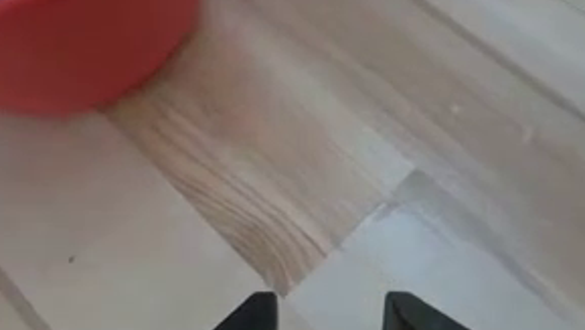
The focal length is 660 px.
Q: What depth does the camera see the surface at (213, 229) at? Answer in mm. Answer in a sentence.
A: The surface at (213, 229) lies at roughly 153 mm from the camera.
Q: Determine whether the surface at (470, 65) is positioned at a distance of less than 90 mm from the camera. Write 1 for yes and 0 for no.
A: 0
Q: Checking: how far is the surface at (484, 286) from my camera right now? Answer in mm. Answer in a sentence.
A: The surface at (484, 286) sits 141 mm from the camera.
